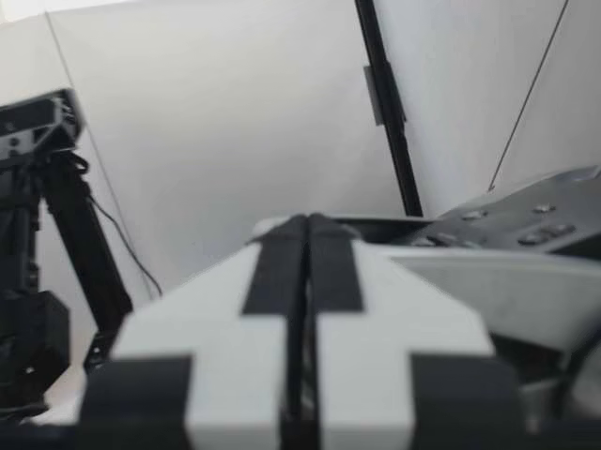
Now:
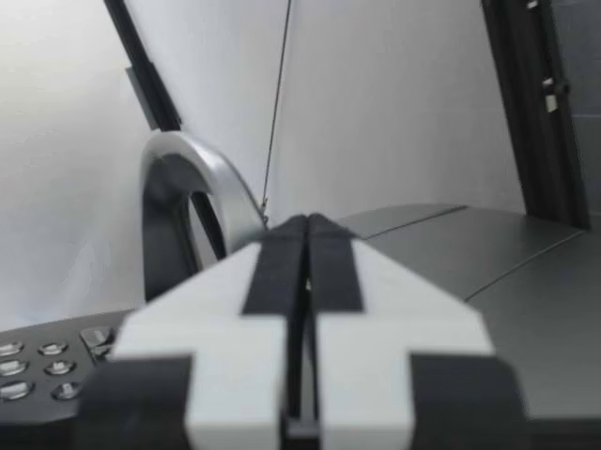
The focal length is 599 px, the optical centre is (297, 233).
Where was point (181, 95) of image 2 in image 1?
[414, 91]
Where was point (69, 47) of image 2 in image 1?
[316, 46]
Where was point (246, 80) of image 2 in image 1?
[495, 67]
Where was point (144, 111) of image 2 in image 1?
[372, 107]
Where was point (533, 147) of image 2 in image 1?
out of view
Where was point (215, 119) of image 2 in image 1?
[448, 112]
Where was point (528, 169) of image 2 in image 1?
out of view
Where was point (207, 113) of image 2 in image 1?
[439, 107]
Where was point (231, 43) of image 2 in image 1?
[486, 33]
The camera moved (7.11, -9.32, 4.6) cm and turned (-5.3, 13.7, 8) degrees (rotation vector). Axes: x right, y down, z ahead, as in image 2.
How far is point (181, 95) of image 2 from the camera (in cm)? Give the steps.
In image 1: (414, 91)
Lens distortion: small
Without the rotation = (414, 91) rotated by (5.3, -13.7, -8) degrees = (246, 28)
Disparity in y = 28 - 95 = -67 px
Pixels from centre = 28 - 233 = -205 px
Depth = (focal length * move down - pixels from centre * move ahead) / disparity = (599 * (-9.32) - (-205) * 4.6) / (-67) = (-5582.68 - (-943)) / (-67) = -4639.68 / (-67) = 69.2 cm
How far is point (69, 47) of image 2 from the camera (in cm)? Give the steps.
In image 1: (316, 46)
Lens distortion: small
Without the rotation = (316, 46) rotated by (5.3, -13.7, -8) degrees = (137, -13)
Disparity in x = 137 - 69 = 68 px
Pixels from centre = 137 - 297 = -160 px
Depth = (focal length * move right - pixels from centre * move ahead) / disparity = (599 * 7.11 - (-160) * 4.6) / 68 = (4258.89 - (-736)) / 68 = 4994.89 / 68 = 73.5 cm
